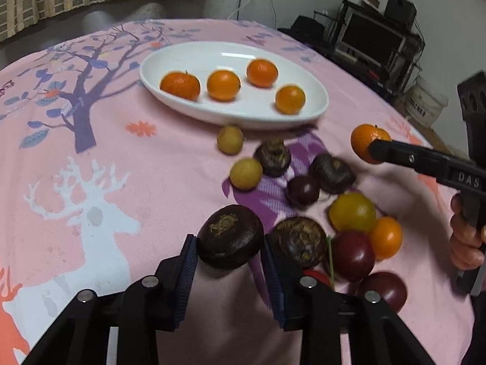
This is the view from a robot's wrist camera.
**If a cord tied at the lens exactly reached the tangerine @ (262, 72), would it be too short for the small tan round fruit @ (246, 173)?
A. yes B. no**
B. no

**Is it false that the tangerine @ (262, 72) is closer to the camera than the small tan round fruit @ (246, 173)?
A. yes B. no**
A. yes

